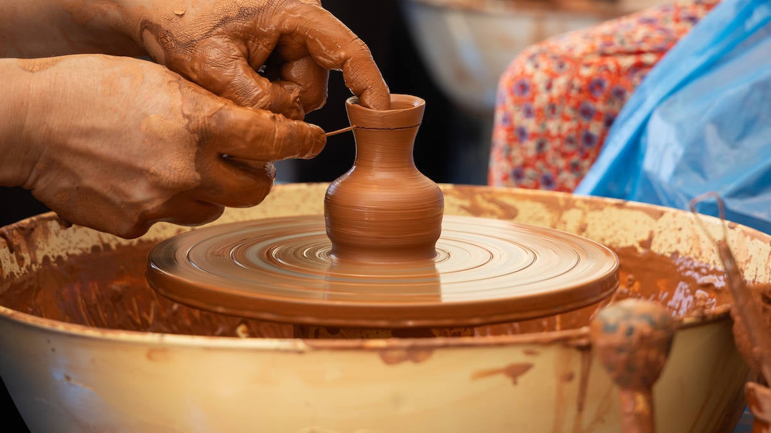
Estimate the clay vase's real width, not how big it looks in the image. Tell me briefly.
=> roughly 0.069 m
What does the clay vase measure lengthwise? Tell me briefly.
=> 0.103 m or so.
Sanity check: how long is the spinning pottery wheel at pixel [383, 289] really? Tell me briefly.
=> Estimated 0.275 m.
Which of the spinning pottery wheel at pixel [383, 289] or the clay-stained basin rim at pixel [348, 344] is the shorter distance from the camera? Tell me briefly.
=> Should be the clay-stained basin rim.
